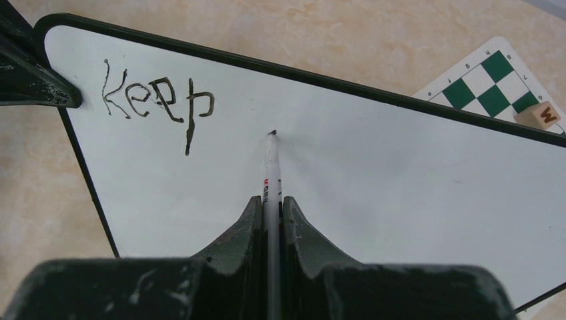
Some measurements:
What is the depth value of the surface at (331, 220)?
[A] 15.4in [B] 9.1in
B

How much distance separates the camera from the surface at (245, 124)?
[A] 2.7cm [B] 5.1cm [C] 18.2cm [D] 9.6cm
C

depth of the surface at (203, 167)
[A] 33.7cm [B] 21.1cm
B

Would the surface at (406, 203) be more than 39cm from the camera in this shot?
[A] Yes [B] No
B

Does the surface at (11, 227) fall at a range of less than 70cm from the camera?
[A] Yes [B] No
A

